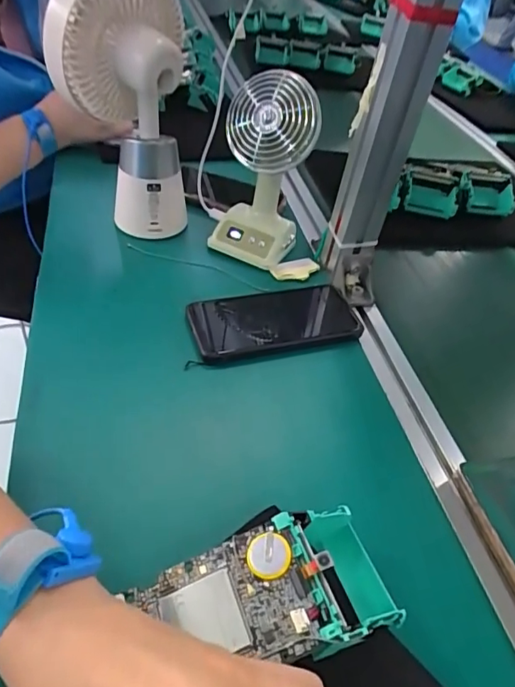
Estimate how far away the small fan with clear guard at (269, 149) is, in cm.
50.8
